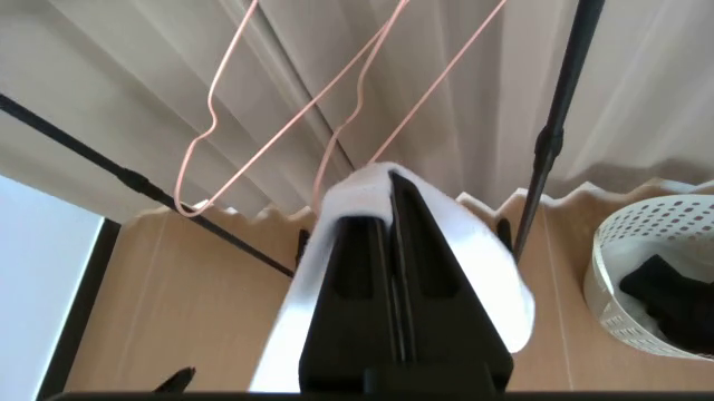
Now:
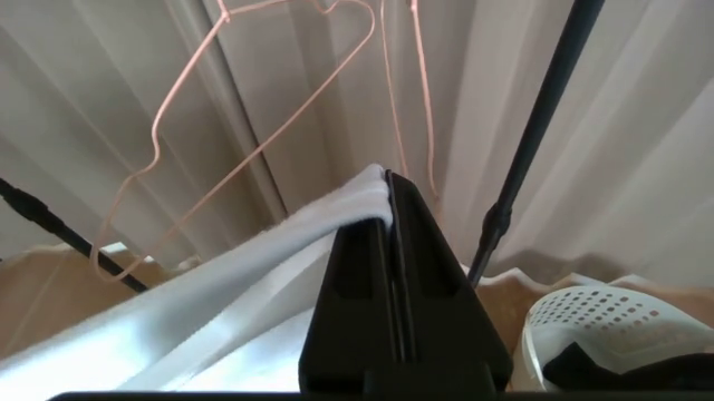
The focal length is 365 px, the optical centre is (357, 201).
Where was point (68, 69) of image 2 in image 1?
[137, 56]
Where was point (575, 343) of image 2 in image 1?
[656, 256]
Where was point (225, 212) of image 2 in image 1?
[291, 164]
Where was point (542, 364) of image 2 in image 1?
[617, 279]
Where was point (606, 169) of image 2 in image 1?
[690, 66]
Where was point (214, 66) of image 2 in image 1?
[259, 30]
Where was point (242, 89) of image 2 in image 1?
[287, 47]
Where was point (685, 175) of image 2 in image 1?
out of view
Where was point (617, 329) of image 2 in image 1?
[707, 237]
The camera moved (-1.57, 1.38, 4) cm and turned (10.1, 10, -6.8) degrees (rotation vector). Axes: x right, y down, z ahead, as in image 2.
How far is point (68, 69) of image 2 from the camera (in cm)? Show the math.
Match in image 1: (137, 56)
Lens distortion: small
With the camera's turn undone = (137, 56) rotated by (-10.1, -10, 6.8) degrees = (74, 83)
Parallax in y = 83 - 69 = 14 px
Pixels from centre = 83 - 201 = -118 px
Depth = (focal length · move down - pixels from centre · move ahead) / parallax = (365 · 1.38 - (-118) · 4) / 14 = (503.7 - (-472)) / 14 = 975.7 / 14 = 69.7 cm
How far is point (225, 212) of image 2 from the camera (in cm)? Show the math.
Match in image 1: (291, 164)
Lens distortion: small
With the camera's turn undone = (291, 164) rotated by (-10.1, -10, 6.8) degrees = (224, 217)
Parallax in y = 217 - 212 = 5 px, too small to triangulate
Depth by eye ≈ 104.1 cm
